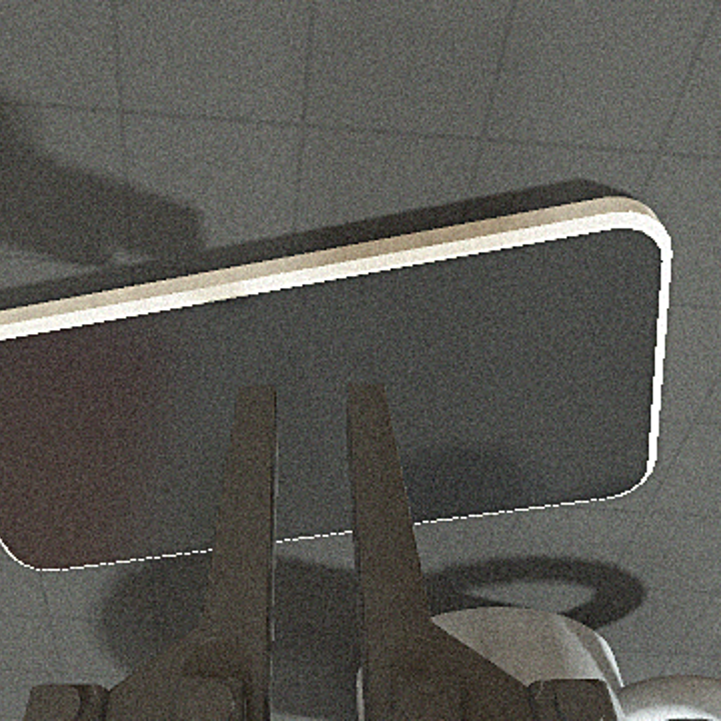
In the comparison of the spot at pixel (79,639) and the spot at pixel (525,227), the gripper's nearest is the spot at pixel (525,227).
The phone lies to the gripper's right.
